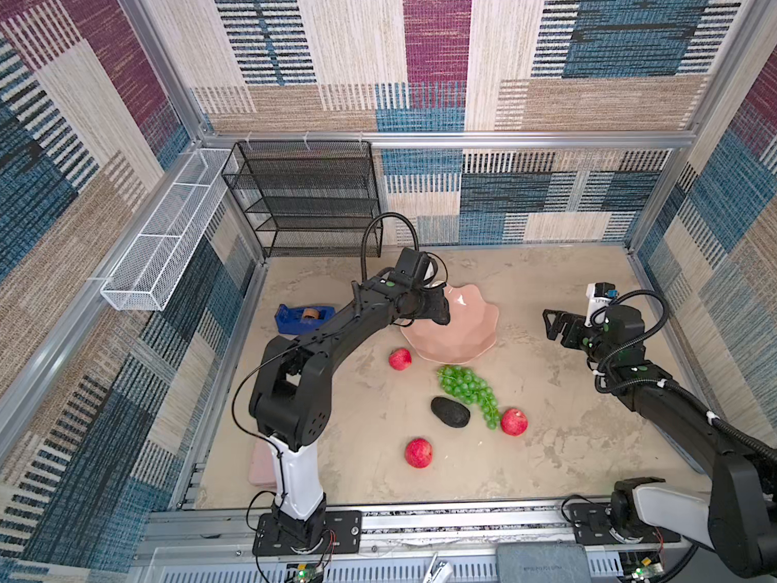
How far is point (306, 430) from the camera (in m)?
0.507
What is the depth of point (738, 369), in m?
0.856
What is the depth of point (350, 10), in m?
0.758
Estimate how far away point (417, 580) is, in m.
0.702
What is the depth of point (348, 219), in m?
1.189
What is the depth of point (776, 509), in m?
0.442
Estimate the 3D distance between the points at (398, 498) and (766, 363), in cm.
78.7
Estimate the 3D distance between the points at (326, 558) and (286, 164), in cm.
90.3
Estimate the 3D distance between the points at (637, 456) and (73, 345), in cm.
104.8
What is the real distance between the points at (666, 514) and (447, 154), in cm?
87.9
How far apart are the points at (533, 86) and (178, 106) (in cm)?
80.0
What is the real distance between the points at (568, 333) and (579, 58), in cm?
59.0
